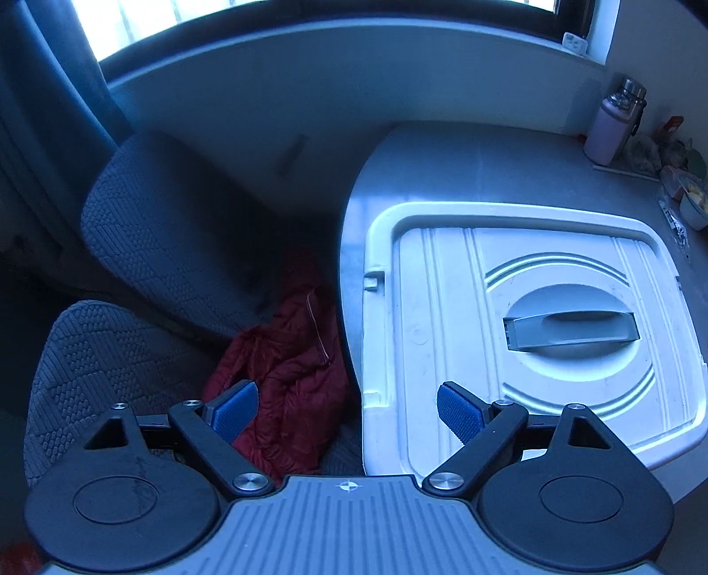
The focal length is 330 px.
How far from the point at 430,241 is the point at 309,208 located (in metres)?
0.68

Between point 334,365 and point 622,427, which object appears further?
point 334,365

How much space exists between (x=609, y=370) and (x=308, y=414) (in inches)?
20.74

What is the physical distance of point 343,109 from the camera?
24.70 inches

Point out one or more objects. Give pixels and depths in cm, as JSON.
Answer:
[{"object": "grey recessed handle", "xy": [570, 331], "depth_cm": 21.0}, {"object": "padded chair", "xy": [167, 230], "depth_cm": 55.4}, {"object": "closed lid", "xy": [446, 319], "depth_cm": 22.7}, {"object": "red jacket", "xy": [291, 375], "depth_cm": 64.0}]

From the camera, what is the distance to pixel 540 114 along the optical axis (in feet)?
2.01

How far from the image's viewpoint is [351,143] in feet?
2.31

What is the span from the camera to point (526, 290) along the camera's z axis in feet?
0.76

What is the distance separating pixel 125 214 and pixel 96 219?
0.06 metres

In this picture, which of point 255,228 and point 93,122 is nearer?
point 93,122

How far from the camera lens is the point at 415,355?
21.7cm

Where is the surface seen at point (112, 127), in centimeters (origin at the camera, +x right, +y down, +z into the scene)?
(-50.7, -37.9, 49.5)

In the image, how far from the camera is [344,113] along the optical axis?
2.087ft

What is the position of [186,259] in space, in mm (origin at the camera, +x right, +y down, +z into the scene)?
(-320, -89, 585)

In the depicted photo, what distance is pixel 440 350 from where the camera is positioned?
0.711ft

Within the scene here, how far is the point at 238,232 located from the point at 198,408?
729mm

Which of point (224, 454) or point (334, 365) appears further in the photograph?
point (334, 365)

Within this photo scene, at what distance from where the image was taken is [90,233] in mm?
403
